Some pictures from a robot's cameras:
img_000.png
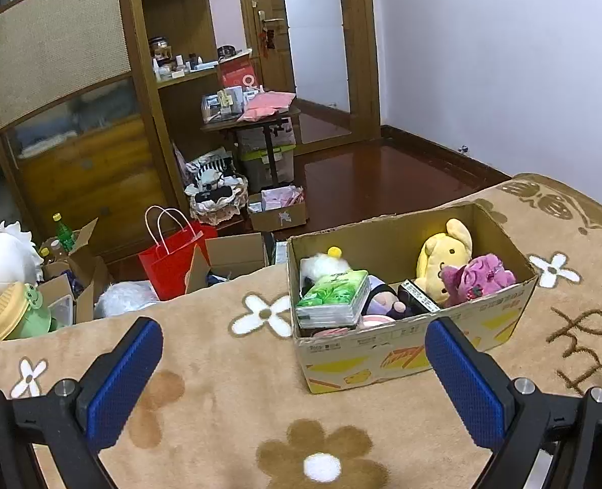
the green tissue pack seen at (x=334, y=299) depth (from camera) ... 26.5 centimetres
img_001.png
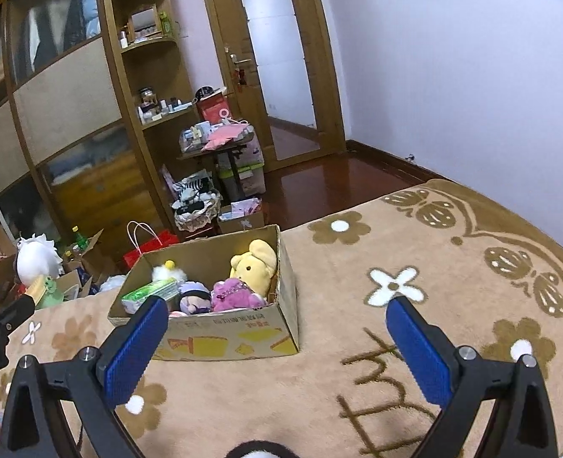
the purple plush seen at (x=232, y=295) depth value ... 26.0 centimetres
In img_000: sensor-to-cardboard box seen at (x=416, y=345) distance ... 26.4 centimetres
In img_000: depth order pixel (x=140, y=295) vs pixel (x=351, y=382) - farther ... pixel (x=140, y=295)
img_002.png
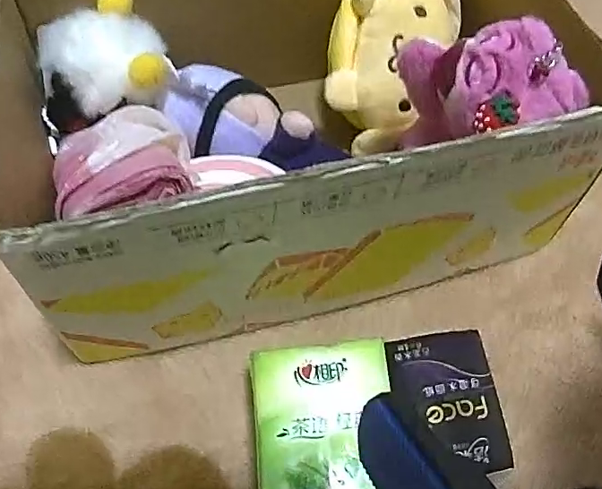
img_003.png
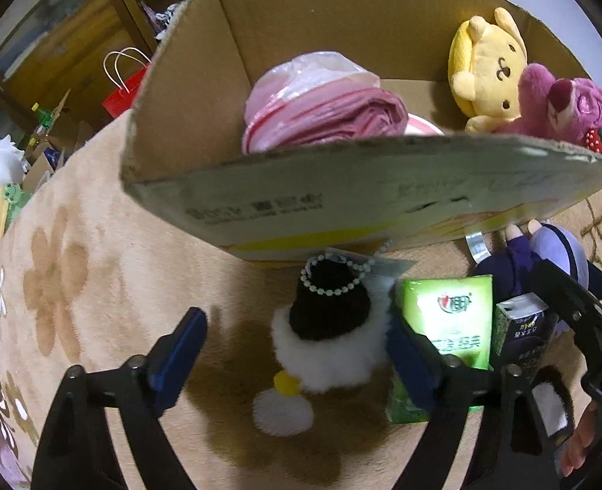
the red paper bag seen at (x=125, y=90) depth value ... 41.7 centimetres
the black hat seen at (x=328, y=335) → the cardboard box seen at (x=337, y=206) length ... 6.7 centimetres
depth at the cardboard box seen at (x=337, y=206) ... 5.0 centimetres
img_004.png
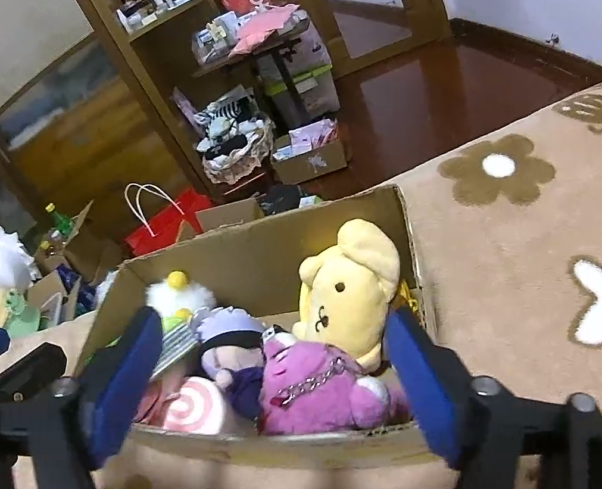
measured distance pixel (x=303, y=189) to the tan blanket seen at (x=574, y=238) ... 101.4 centimetres
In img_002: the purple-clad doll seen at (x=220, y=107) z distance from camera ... 22.0 centimetres
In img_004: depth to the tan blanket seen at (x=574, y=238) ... 24.2 centimetres
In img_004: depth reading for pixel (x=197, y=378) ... 24.9 centimetres
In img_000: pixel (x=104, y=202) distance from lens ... 117.4 centimetres
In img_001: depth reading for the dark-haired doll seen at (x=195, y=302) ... 35.1 centimetres
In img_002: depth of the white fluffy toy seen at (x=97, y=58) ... 20.9 centimetres
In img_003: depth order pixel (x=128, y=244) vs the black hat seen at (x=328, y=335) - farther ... pixel (x=128, y=244)
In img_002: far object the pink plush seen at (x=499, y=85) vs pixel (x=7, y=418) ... pixel (x=7, y=418)
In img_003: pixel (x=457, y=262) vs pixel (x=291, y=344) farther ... pixel (x=457, y=262)
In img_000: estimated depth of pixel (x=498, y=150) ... 138.5 centimetres
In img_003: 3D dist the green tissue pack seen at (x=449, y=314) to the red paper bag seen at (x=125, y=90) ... 74.3 centimetres
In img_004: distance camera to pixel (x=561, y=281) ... 22.8 centimetres
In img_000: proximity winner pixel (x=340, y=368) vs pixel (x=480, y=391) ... pixel (x=480, y=391)
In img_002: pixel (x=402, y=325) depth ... 24.8 centimetres
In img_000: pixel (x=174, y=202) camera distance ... 124.2 centimetres
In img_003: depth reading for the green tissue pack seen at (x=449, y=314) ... 9.5 centimetres
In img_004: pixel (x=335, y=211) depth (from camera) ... 23.1 centimetres
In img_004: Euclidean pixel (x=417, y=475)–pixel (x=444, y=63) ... 185.0 centimetres
